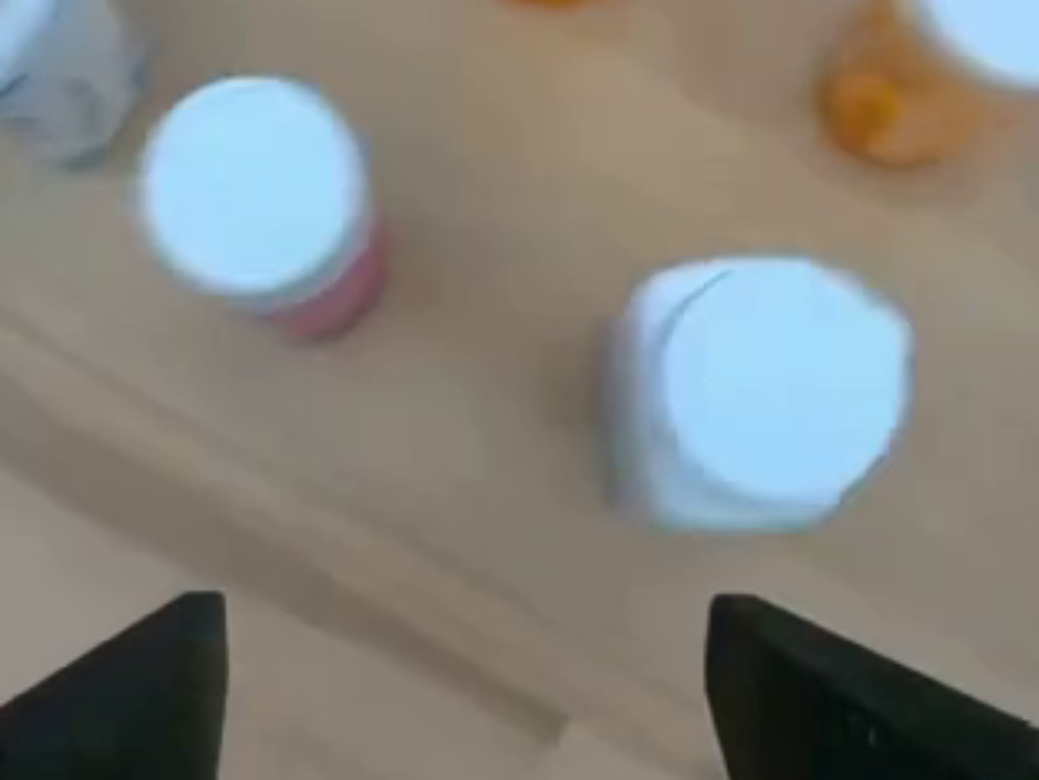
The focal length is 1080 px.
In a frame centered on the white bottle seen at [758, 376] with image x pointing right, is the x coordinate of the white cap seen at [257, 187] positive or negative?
negative
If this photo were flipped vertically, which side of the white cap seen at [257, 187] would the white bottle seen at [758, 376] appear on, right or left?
right
